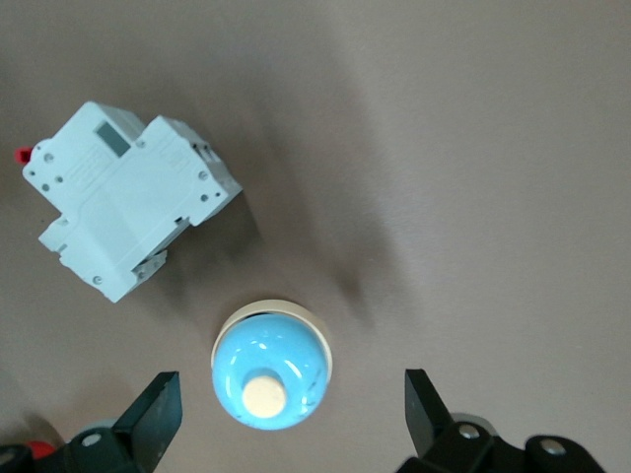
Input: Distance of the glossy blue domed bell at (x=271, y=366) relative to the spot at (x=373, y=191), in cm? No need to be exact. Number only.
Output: 10
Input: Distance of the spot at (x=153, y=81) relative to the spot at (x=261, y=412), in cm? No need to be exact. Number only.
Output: 16
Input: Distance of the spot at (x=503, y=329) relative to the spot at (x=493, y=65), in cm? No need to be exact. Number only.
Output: 14
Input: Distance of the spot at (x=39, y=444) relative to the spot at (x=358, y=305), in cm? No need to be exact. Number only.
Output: 19
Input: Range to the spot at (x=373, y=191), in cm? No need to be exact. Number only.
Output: 19
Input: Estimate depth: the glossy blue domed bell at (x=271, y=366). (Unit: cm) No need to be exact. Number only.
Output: 18
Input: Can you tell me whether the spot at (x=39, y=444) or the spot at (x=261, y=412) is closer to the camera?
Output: spot at (x=261, y=412)
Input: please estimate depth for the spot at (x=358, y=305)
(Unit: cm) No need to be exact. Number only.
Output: 21
